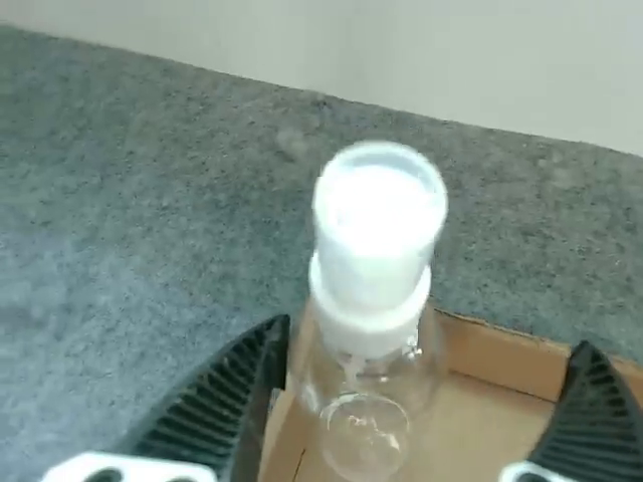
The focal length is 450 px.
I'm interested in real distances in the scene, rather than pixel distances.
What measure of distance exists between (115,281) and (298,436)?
0.426 feet

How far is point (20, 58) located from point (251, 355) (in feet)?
1.241

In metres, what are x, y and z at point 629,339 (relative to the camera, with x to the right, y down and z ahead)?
(0.128, 0.043, 0.196)

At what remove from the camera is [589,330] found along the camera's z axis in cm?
20.0

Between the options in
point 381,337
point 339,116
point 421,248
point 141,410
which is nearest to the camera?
point 421,248

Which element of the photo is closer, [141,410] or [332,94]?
[141,410]

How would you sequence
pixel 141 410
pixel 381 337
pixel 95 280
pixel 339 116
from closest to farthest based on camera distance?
pixel 381 337 → pixel 141 410 → pixel 95 280 → pixel 339 116

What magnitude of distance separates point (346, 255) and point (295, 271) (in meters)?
0.166

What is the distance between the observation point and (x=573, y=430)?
0.085 meters

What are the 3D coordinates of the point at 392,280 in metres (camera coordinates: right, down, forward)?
(0.009, 0.006, 0.071)

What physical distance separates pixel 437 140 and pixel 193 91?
170 mm

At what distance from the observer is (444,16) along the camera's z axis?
0.231 meters

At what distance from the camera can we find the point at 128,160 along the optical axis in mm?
282

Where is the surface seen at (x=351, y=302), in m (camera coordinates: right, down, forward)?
(0.003, 0.010, 0.077)

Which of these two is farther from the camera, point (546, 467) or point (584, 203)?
point (584, 203)

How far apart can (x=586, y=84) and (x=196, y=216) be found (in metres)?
0.216

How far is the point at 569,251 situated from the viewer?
222mm

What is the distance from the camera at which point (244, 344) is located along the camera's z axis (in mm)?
105

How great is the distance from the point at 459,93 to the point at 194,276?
7.10 inches

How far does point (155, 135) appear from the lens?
292 mm

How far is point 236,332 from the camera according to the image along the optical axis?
21.3 centimetres

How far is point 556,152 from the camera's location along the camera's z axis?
0.844 ft

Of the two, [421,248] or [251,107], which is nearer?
[421,248]
